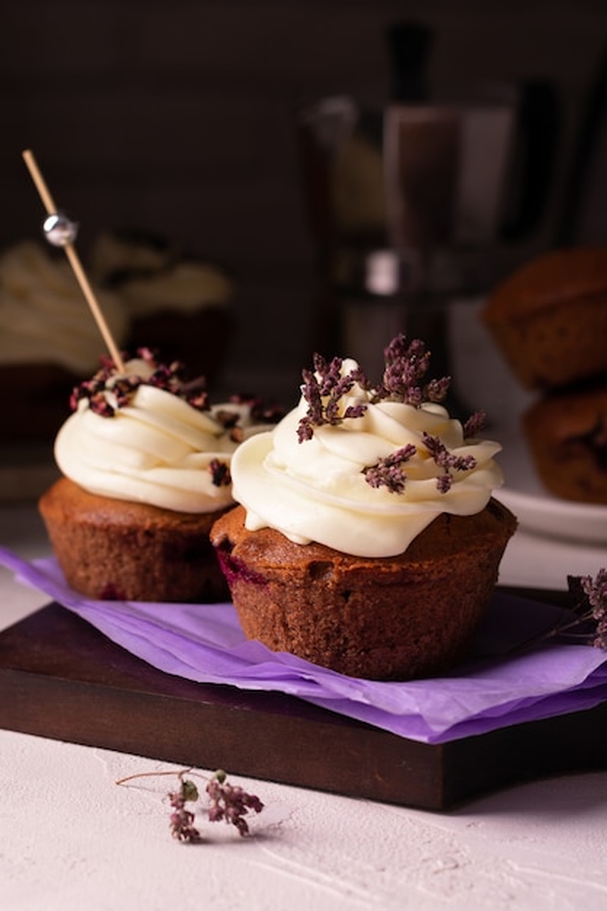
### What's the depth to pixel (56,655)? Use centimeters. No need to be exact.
Pixel (56,655) sits about 62 centimeters away.

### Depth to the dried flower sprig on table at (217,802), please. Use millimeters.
Approximately 551 millimeters.

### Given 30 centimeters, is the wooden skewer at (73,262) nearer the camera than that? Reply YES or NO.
NO

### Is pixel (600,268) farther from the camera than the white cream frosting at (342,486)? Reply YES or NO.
YES

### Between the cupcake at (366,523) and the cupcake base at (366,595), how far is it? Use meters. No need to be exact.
Approximately 0.02 meters.

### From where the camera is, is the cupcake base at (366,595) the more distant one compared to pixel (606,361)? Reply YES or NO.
NO

